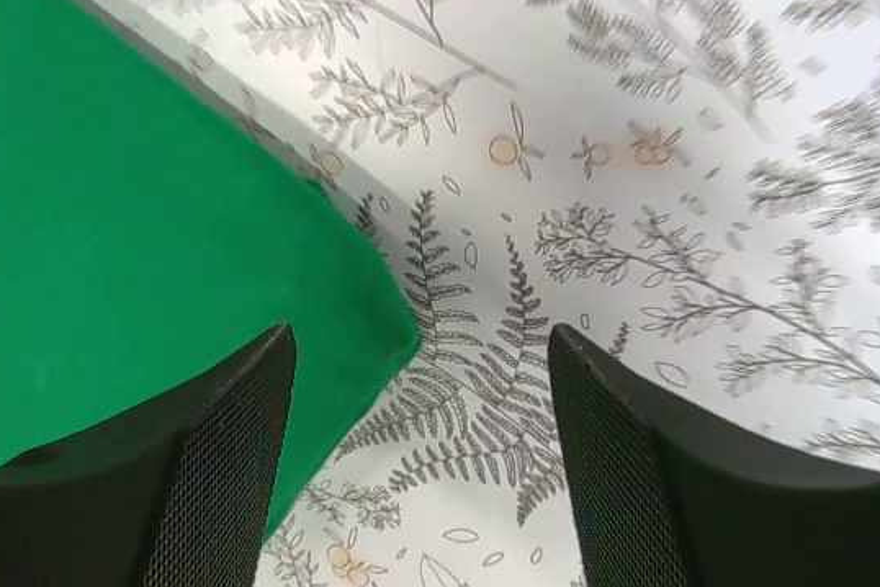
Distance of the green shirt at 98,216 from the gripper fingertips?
Around 131 mm.
